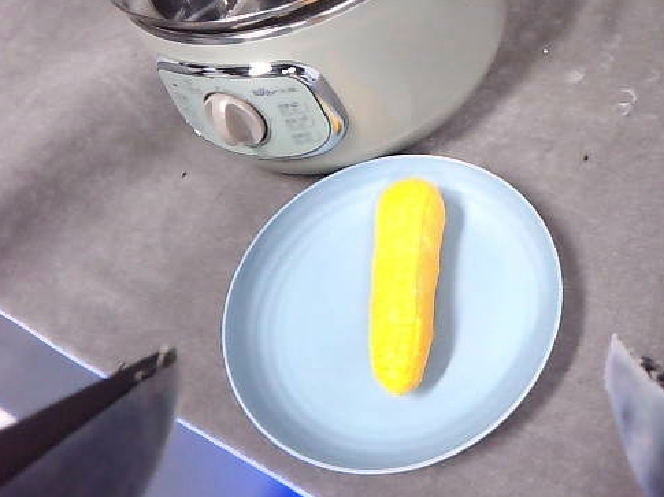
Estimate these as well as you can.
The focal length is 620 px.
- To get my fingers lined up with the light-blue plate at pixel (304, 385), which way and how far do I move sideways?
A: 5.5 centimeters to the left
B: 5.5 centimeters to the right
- A: 5.5 centimeters to the left
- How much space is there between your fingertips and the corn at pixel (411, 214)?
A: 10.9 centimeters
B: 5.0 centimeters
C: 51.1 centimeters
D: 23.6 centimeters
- D: 23.6 centimeters
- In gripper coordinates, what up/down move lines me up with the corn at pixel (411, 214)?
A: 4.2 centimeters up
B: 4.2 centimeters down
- B: 4.2 centimeters down
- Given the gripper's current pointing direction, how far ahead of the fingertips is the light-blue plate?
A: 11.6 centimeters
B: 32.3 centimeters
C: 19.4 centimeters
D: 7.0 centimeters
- C: 19.4 centimeters
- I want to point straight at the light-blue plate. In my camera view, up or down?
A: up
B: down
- B: down
